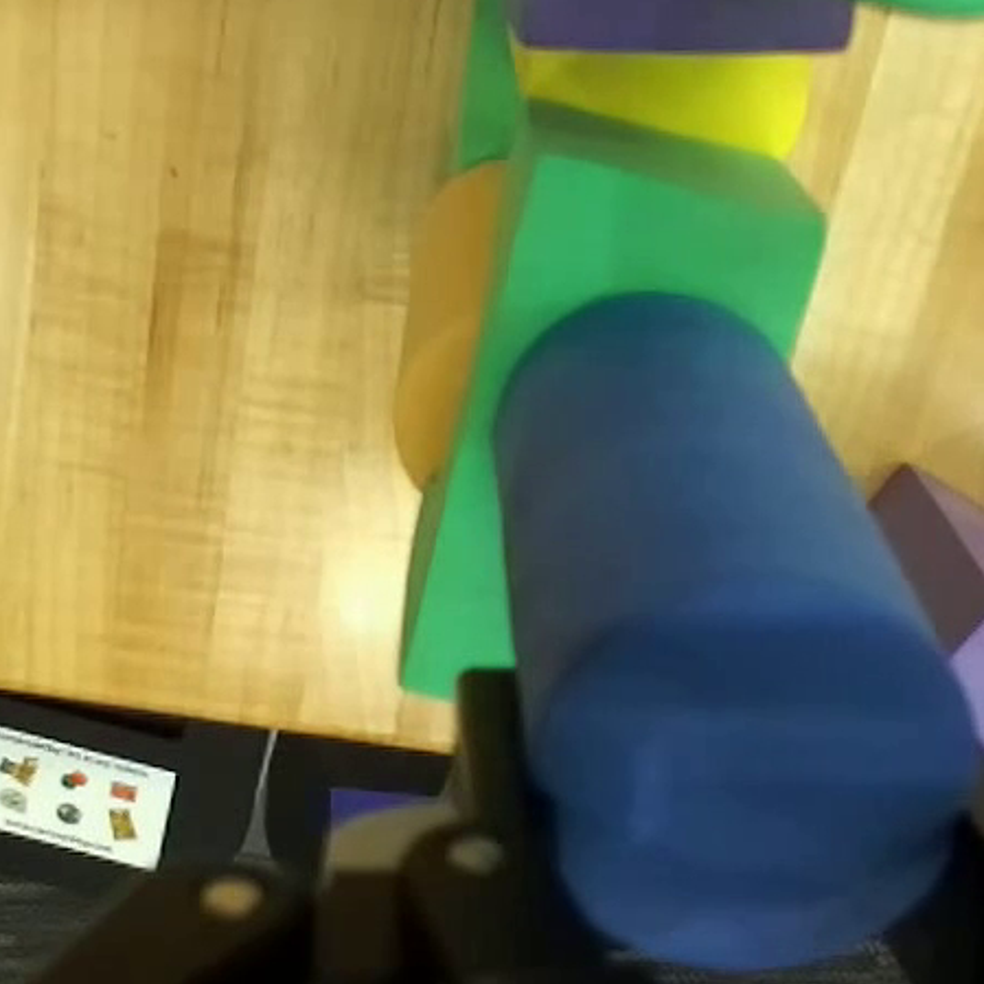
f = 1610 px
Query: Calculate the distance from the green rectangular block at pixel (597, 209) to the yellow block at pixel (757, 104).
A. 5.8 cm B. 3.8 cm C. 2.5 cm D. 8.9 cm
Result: B. 3.8 cm
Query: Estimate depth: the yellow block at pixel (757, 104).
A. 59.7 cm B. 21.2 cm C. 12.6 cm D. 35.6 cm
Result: B. 21.2 cm
